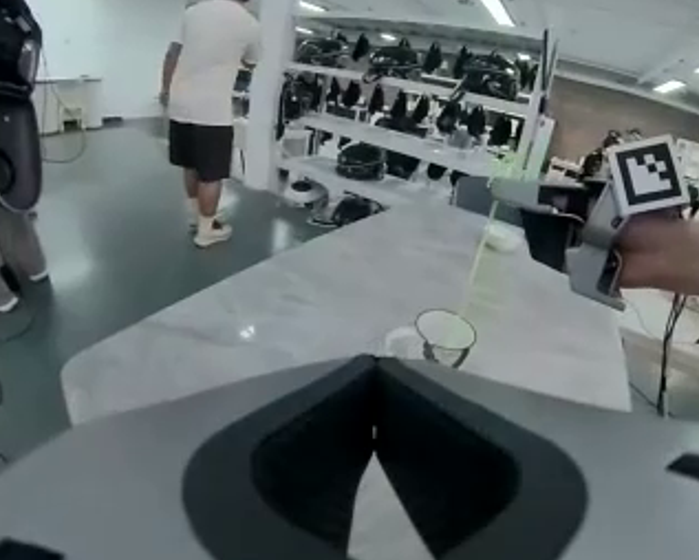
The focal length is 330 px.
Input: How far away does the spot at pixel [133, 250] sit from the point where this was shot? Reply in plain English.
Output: In this image, the depth of the spot at pixel [133, 250] is roughly 185 cm.
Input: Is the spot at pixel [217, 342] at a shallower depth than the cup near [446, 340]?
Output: No.
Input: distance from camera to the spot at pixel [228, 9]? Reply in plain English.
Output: The range from the camera to the spot at pixel [228, 9] is 131 cm.
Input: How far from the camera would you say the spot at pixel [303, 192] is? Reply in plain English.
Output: Measured from the camera, the spot at pixel [303, 192] is 265 cm away.
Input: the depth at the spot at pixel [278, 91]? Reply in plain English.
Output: The spot at pixel [278, 91] appears at a camera distance of 232 cm.
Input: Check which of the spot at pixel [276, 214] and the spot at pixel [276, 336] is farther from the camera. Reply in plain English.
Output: Of the spot at pixel [276, 214] and the spot at pixel [276, 336], the one with the larger depth is the spot at pixel [276, 214].
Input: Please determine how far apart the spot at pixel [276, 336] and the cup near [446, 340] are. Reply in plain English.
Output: Straight-line distance, the spot at pixel [276, 336] to the cup near [446, 340]: 25 cm.
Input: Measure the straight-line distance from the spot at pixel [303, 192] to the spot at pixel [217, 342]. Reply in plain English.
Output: The straight-line distance between the spot at pixel [303, 192] and the spot at pixel [217, 342] is 233 cm.
